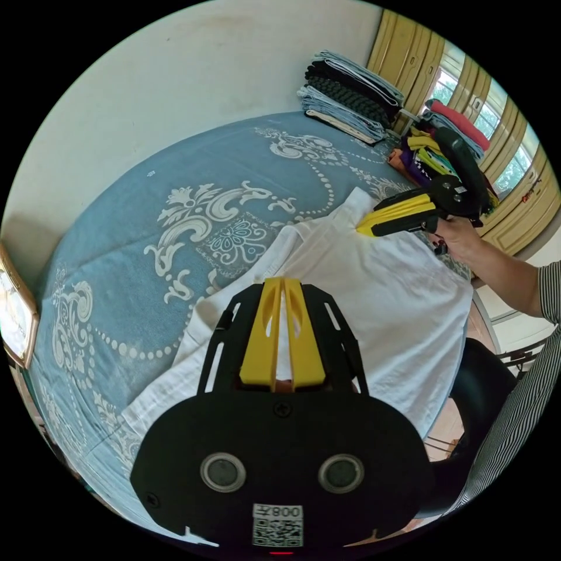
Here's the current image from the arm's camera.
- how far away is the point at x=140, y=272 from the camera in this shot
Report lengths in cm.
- The camera is 21.2cm from the point at x=140, y=272.
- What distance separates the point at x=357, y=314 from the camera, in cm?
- The point at x=357, y=314 sits about 22.0cm away.
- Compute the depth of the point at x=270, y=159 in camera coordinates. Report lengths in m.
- Close to 0.344m.
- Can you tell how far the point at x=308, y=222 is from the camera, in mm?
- I'd say 263mm.
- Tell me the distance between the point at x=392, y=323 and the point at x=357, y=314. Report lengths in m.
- That's roughly 0.066m.
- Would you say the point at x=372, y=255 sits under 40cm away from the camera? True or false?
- true
